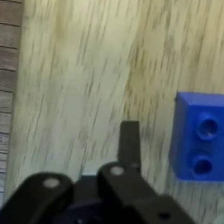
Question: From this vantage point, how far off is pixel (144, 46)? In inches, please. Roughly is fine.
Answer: Looks like 7 in.

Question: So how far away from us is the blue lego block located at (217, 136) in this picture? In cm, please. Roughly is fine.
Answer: The camera is 16 cm from the blue lego block located at (217, 136).

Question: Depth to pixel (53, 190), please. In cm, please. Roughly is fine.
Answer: Estimated at 11 cm.

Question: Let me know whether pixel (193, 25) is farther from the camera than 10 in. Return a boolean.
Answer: False

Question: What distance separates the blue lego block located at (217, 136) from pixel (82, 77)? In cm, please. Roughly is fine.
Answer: They're about 6 cm apart.

